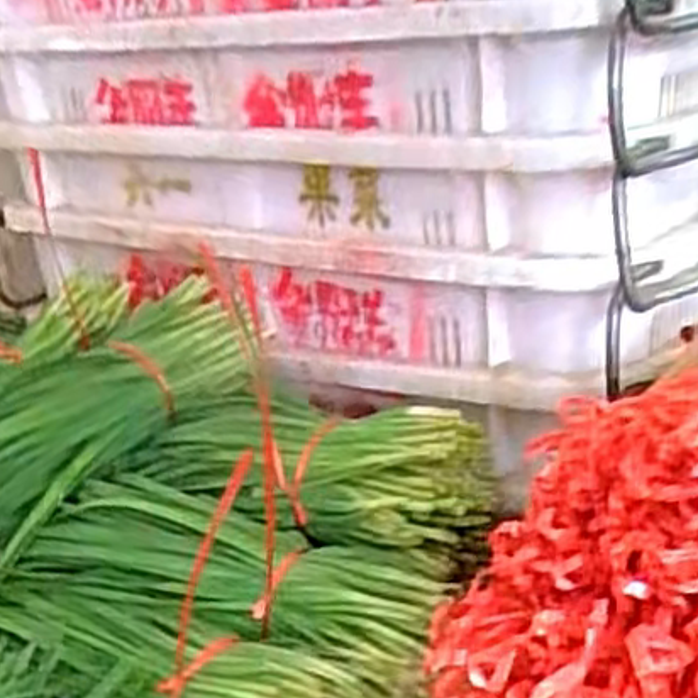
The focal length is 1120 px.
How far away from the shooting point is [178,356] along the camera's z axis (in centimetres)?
79.9

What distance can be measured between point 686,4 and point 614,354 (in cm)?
21.3

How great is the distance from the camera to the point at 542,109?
79.2cm

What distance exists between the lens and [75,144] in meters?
0.908

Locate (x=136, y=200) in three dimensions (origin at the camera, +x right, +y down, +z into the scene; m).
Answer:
(-0.168, -0.115, 0.910)

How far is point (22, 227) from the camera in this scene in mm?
1001

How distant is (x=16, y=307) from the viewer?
108.0cm

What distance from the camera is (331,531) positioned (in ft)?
2.214

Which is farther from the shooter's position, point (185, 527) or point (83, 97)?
point (83, 97)

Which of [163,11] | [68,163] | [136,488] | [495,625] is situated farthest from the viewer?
[68,163]

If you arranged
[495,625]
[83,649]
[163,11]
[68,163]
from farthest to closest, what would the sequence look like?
1. [68,163]
2. [163,11]
3. [83,649]
4. [495,625]

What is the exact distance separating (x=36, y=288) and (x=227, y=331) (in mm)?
313

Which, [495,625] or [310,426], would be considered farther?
[310,426]

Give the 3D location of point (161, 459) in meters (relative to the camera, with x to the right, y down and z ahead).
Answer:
(-0.122, 0.073, 0.728)

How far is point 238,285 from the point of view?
0.887 metres

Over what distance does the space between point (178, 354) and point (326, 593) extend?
245 millimetres

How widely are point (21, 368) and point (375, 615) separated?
1.103 feet

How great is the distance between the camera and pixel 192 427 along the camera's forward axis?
0.749 m

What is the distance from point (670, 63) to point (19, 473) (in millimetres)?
480

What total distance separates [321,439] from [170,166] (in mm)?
276

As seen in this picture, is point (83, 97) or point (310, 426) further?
point (83, 97)

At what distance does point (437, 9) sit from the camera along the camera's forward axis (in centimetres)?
71.1

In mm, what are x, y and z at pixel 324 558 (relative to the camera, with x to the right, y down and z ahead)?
(-15, 125, 657)
